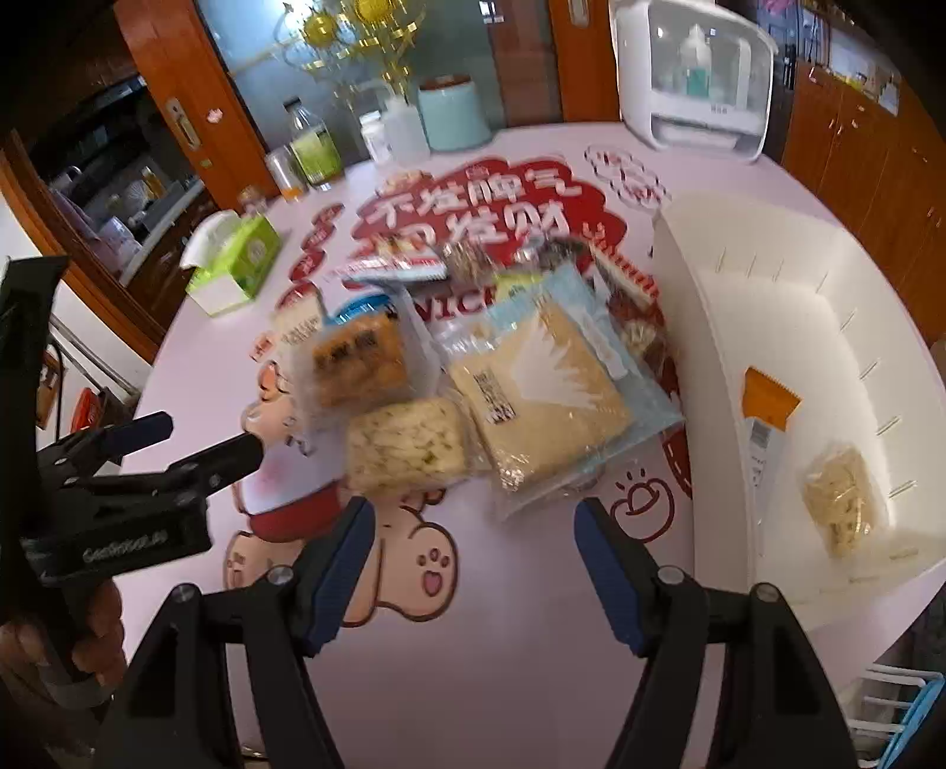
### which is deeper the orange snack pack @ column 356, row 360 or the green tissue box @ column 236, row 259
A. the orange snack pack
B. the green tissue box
B

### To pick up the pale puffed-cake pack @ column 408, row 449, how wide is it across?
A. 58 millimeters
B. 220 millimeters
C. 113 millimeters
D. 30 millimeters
A

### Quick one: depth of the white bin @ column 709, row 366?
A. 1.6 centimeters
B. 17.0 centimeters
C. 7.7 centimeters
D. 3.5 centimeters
B

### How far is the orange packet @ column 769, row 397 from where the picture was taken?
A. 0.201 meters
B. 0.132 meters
A

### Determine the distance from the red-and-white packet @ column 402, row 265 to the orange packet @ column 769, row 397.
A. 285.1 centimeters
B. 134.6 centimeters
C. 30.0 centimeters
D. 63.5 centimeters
C

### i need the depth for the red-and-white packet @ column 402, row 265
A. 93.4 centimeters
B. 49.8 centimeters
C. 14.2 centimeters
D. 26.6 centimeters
D

